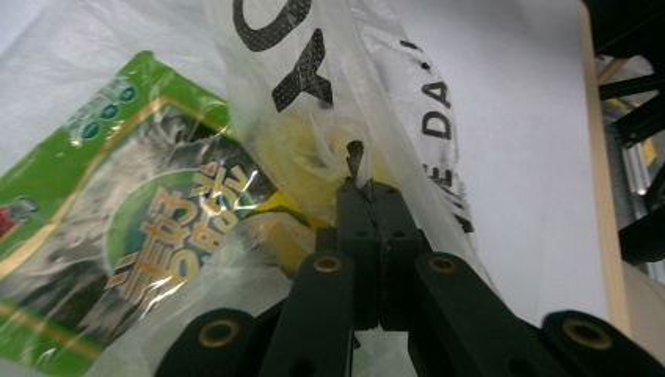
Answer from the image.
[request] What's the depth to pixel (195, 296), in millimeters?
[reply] 92 millimeters
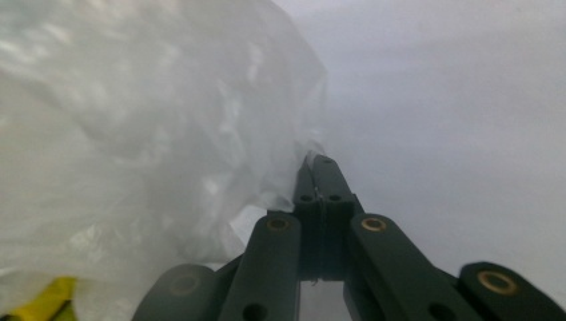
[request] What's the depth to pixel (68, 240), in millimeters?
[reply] 189 millimeters
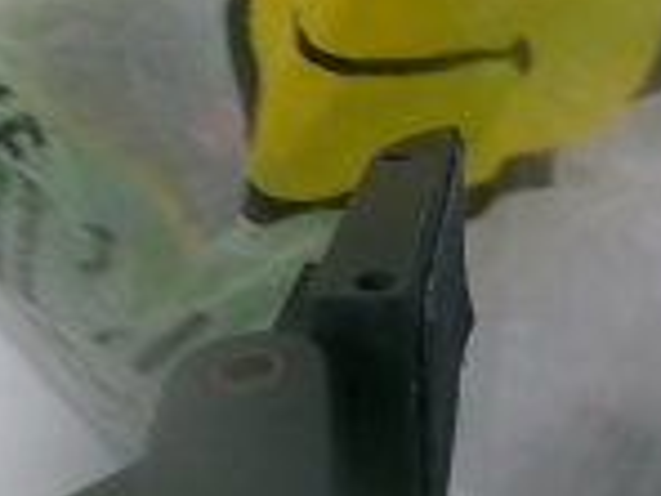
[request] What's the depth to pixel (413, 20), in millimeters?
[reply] 132 millimeters
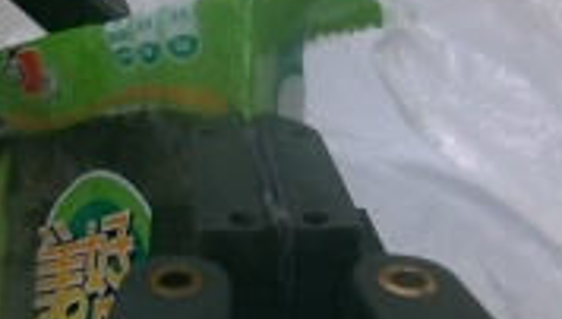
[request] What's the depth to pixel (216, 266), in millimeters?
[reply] 72 millimeters
